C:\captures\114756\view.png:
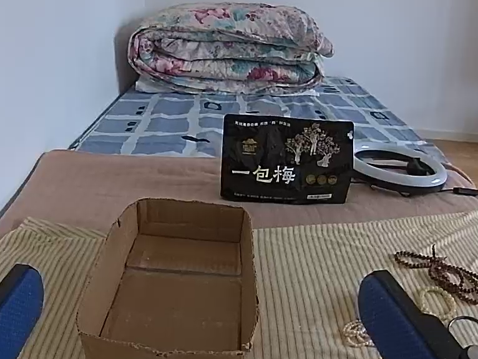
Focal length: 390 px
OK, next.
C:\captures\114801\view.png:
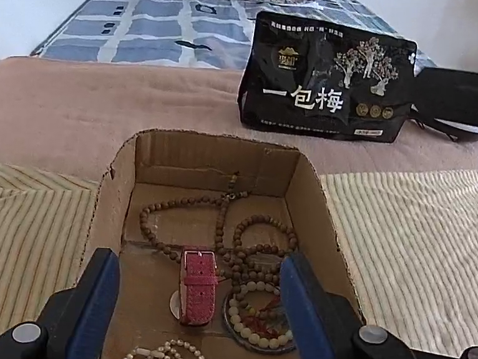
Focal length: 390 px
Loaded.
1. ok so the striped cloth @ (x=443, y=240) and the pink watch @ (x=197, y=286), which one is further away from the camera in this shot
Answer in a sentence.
That's the striped cloth.
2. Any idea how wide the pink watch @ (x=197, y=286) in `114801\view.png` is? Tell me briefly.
Probably around 2.4 cm.
